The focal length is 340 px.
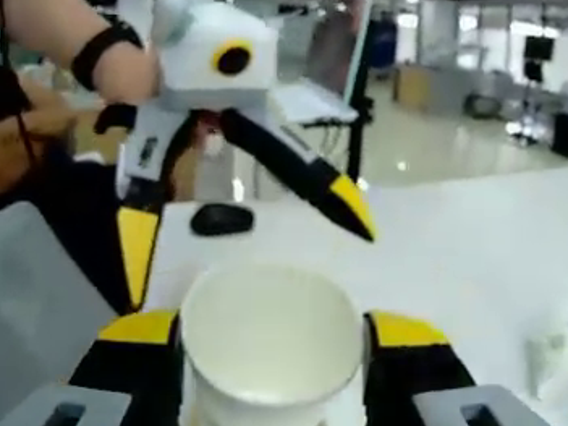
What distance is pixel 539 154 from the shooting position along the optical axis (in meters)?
3.367

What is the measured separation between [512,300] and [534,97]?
4875 mm

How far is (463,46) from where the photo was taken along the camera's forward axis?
4300 mm

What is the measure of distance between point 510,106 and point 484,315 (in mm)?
4944

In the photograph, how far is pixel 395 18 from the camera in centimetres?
464.8

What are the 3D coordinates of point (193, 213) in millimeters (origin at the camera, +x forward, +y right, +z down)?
(565, -152, 2)

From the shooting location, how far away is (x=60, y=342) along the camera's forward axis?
0.778ft

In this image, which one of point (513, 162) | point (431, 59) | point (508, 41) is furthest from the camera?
point (431, 59)

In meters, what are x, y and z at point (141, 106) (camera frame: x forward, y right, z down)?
(0.208, -0.095, -0.069)

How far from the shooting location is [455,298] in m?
0.374

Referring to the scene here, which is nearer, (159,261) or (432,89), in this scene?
(159,261)

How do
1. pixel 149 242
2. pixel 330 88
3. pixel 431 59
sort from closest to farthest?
1. pixel 149 242
2. pixel 330 88
3. pixel 431 59

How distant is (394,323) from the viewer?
0.332 feet

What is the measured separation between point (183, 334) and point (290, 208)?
1.628 feet

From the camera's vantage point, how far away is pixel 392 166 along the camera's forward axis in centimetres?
308.6

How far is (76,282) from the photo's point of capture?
28.4 cm

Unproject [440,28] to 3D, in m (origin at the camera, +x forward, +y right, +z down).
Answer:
(4.397, 2.510, -2.780)

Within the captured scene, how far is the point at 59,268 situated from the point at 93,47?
0.198 m

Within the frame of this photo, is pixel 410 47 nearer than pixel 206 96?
No

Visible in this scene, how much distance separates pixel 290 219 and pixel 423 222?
221 millimetres

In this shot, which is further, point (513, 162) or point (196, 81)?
point (513, 162)

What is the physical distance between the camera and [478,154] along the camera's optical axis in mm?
3376

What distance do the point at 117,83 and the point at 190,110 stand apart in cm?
6.1
